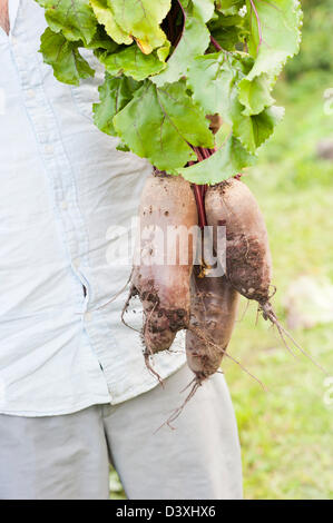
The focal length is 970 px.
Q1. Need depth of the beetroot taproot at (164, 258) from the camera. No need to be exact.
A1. approximately 42 inches

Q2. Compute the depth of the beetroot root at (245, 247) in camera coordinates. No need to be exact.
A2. approximately 43 inches

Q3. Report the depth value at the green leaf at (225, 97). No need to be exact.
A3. approximately 39 inches

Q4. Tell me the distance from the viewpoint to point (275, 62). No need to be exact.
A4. approximately 38 inches

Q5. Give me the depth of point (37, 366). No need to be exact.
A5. approximately 45 inches

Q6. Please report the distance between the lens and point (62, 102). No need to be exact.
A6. approximately 45 inches

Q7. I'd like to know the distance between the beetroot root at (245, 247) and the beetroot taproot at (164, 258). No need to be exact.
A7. approximately 4 inches

